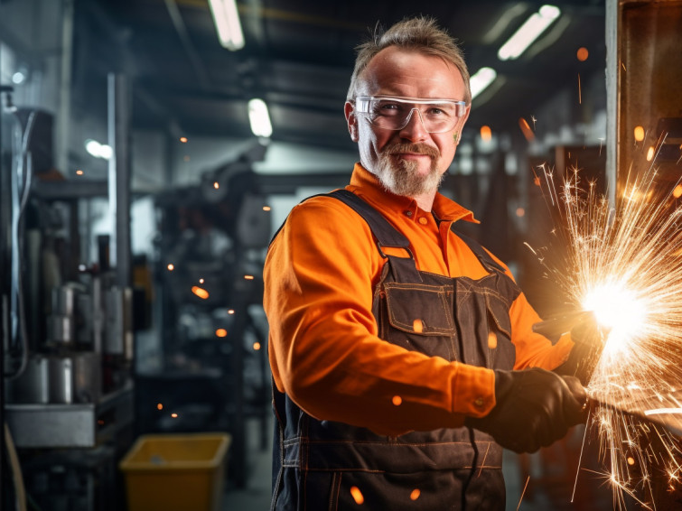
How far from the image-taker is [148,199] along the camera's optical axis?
1027 cm

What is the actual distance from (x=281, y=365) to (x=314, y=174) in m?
4.31

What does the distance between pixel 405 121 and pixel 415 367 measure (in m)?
0.72

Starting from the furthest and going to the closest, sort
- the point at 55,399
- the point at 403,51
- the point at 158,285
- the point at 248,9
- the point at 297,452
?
the point at 158,285
the point at 248,9
the point at 55,399
the point at 403,51
the point at 297,452

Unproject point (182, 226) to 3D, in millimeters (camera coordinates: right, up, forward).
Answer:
(-1383, 256, 5541)

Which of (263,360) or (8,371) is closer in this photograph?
(8,371)

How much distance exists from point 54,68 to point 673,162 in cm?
554

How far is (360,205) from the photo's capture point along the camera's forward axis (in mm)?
1534

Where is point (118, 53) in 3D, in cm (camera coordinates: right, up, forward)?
(-242, 220, 694)

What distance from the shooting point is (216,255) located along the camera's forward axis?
5783 millimetres

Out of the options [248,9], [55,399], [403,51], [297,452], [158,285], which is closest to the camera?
[297,452]

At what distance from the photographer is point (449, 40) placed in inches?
70.2

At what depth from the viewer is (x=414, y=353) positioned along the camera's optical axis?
1194 millimetres

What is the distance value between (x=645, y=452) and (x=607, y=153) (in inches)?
29.5

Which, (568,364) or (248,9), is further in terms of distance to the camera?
(248,9)

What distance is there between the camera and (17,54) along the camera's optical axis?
511 cm

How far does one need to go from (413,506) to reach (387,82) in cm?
103

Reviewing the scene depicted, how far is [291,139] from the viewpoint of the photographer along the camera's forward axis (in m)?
12.0

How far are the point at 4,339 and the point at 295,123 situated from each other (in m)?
8.23

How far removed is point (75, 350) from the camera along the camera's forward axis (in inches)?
116

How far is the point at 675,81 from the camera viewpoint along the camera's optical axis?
5.32ft

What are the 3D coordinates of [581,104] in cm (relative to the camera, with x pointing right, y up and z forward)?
(252, 158, 660)

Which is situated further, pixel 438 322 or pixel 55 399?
pixel 55 399
